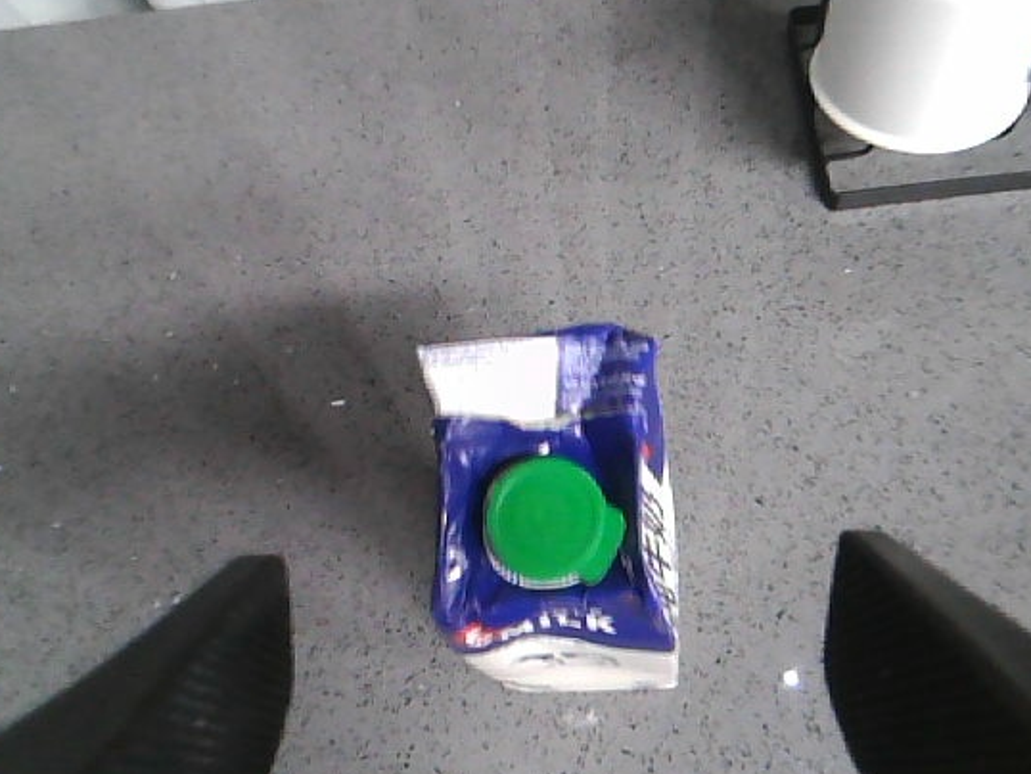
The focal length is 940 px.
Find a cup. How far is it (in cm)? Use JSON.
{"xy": [928, 56], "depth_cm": 37.1}
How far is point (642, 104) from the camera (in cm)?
53.3
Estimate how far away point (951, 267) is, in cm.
47.6
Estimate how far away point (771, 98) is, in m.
0.528
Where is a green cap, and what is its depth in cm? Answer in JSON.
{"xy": [554, 535], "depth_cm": 23.3}
